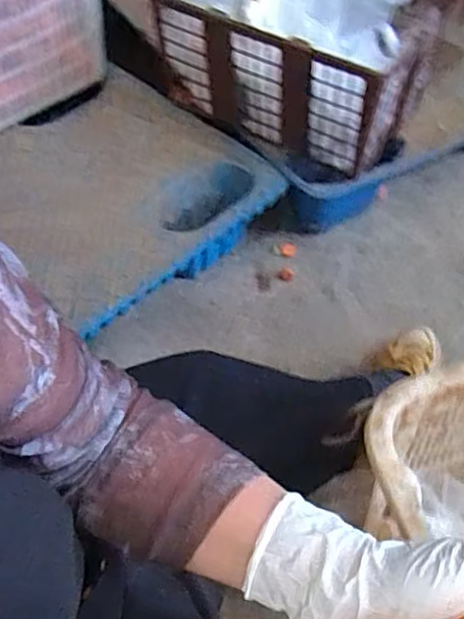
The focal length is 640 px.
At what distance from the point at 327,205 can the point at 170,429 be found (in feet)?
2.697

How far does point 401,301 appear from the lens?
114.9 cm

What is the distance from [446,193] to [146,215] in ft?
2.039

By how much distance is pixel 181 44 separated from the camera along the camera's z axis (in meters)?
1.146

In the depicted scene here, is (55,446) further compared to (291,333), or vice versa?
(291,333)

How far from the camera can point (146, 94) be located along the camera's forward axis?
1.277m

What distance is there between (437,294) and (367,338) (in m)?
0.172

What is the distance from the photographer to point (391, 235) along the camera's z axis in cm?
124.4

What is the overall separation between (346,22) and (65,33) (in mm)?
480

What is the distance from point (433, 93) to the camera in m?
1.288

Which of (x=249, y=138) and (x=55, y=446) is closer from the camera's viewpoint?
(x=55, y=446)

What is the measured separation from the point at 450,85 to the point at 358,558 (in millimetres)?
1181

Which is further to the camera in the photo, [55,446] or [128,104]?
[128,104]

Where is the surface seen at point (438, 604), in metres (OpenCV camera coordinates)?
(0.101, 0.144, 0.291)

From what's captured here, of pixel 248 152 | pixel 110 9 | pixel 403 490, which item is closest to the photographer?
pixel 403 490

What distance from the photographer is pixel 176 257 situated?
1.025 meters

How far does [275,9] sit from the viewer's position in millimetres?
1080

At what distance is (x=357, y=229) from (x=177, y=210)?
1.152ft

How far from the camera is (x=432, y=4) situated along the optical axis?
3.693 ft

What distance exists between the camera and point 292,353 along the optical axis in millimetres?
1076

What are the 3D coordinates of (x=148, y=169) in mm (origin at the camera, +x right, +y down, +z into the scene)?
(-142, -235, 1179)

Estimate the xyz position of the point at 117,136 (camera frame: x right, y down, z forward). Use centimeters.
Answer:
(-20.3, -30.2, 123.3)

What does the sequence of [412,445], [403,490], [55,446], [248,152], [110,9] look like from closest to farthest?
1. [55,446]
2. [403,490]
3. [412,445]
4. [248,152]
5. [110,9]
